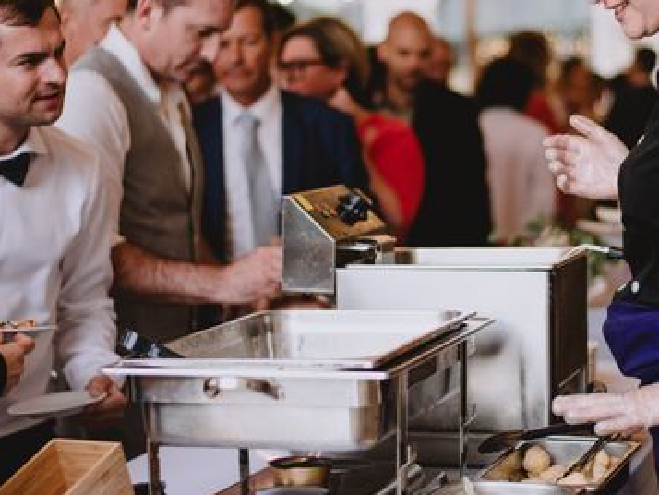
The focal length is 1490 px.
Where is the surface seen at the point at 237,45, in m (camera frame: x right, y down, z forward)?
(-0.22, -0.48, 3.51)

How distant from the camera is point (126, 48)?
292 cm

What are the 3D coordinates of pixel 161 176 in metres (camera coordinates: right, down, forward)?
(-0.33, -0.14, 2.95)

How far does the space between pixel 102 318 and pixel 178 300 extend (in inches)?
12.6

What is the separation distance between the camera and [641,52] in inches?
342

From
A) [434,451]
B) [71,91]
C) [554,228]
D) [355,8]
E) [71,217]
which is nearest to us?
[434,451]

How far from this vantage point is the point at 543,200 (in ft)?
19.1

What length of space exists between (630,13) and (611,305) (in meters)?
0.38

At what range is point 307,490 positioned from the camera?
1794 millimetres

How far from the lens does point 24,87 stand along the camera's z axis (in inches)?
88.7

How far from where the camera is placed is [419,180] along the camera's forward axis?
437 cm

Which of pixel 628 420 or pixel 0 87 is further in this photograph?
pixel 0 87

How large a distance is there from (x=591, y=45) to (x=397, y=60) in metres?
6.35

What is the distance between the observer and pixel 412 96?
194 inches

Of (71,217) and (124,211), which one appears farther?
(124,211)

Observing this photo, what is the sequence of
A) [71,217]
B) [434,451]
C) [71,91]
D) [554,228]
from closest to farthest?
1. [434,451]
2. [71,217]
3. [71,91]
4. [554,228]

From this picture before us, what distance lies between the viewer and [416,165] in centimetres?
433

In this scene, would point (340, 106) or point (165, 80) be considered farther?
point (340, 106)

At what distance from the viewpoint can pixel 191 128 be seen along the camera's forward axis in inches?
123

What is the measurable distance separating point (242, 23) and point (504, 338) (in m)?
1.72

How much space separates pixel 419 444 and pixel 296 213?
38 centimetres

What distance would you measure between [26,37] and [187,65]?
0.67 meters

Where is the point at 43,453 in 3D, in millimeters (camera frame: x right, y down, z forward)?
(-330, 237, 1736)
